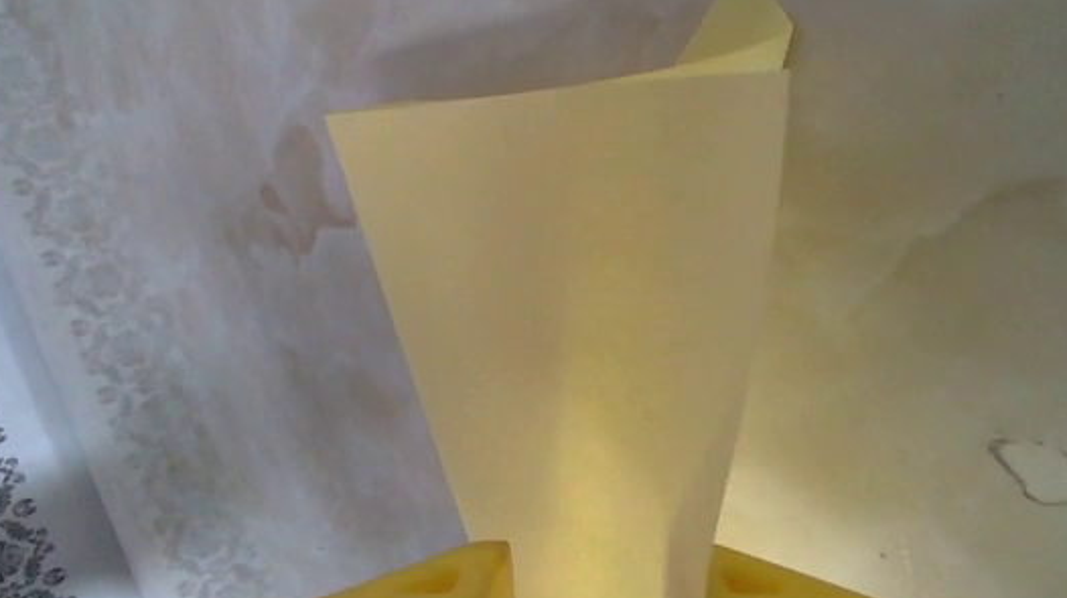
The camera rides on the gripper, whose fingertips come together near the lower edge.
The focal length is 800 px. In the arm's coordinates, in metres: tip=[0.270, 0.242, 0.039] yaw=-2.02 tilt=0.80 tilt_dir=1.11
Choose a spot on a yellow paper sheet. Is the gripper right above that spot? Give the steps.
Yellow paper sheet: at (568, 240)
Going straight down, the gripper lands at: (743, 468)
Gap right in the image ≈ -0.031 m
Gap up in the image ≈ 0.027 m
Image right, in the arm's axes = (cos(yaw), sin(yaw)) = (cos(-2.02), sin(-2.02)) = (-0.434, -0.901)
Image up, in the arm's axes = (-sin(yaw), cos(yaw)) = (0.901, -0.434)
Move = gap right × image right + gap up × image up = -0.031 × (-0.434, -0.901) + 0.027 × (0.901, -0.434) = (0.038, 0.016) m
New position = tip + move = (0.270, 0.242) + (0.038, 0.016) = (0.308, 0.258) m
Distance to move = √(0.038² + 0.016²) = 0.041 m
Lined up (within 0.02 m)? 0.041 ≥ 0.02, so no
